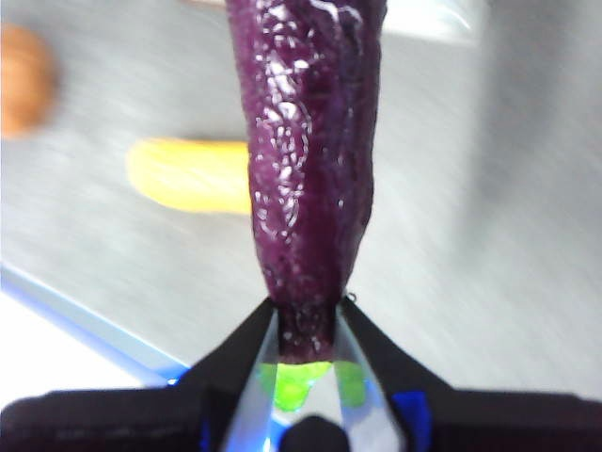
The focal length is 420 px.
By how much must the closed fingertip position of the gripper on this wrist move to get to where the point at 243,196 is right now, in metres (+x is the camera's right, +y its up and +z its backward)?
(-0.041, 0.044, -0.133)

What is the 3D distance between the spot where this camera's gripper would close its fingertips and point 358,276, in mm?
143

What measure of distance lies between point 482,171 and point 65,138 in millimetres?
335

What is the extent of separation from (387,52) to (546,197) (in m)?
0.13

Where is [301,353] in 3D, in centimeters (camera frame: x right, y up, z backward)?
(-0.2, -3.9, -12.8)

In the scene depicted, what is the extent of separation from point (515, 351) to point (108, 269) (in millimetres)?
303

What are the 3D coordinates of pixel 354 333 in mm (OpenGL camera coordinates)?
(12, -28, -108)

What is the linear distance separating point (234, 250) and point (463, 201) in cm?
15.9

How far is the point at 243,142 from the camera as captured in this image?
0.912 feet

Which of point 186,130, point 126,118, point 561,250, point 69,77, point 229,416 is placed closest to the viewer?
point 229,416

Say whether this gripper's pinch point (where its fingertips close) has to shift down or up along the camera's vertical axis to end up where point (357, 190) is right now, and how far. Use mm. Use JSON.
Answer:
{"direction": "up", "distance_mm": 35}

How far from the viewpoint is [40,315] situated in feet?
1.26

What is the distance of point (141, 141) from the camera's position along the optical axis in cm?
33.8

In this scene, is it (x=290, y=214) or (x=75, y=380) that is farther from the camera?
(x=75, y=380)

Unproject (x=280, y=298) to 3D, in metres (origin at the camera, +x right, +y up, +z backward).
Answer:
(-0.008, -0.021, -0.122)

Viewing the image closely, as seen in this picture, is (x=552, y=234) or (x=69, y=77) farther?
(x=69, y=77)

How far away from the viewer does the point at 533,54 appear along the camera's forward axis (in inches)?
9.38

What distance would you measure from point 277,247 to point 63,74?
13.85 inches

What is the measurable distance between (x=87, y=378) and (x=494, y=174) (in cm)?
35.4

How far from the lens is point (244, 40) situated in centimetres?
9.9

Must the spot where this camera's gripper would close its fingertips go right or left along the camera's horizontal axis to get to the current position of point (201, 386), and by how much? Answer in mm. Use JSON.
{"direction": "left", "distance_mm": 17}

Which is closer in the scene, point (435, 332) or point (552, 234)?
point (552, 234)

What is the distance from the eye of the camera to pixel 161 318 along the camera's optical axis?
33.0cm

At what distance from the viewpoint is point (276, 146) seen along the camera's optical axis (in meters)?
0.10

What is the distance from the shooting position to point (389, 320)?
265 mm

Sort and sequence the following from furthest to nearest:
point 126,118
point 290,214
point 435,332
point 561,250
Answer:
point 126,118, point 435,332, point 561,250, point 290,214

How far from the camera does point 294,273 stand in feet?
0.38
